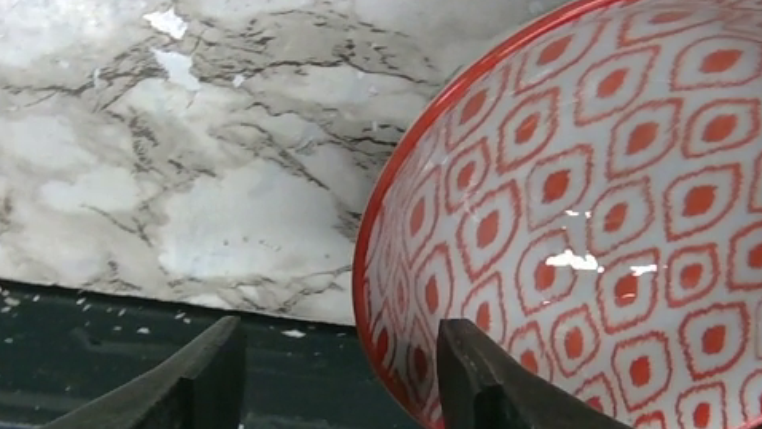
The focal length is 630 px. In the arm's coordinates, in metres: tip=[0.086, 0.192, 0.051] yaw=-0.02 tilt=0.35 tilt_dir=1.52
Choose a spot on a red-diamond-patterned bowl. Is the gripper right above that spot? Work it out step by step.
Red-diamond-patterned bowl: pixel (640, 190)
Where the gripper would land: (343, 244)
Offset right in the image ≈ 0.080 m
Offset up in the image ≈ 0.022 m
Image right, in the arm's axes = (cos(yaw), sin(yaw)) = (cos(-0.02), sin(-0.02)) = (1.000, -0.020)
Image up, in the arm's axes = (-sin(yaw), cos(yaw)) = (0.020, 1.000)
Move = offset right × image right + offset up × image up = 0.080 × (1.000, -0.020) + 0.022 × (0.020, 1.000) = (0.080, 0.020) m
New position = tip + move = (0.086, 0.192) + (0.080, 0.020) = (0.166, 0.212) m
Length of the move = √(0.080² + 0.020²) = 0.082 m
Lined up (within 0.02 m)? 0.082 ≥ 0.02, so no
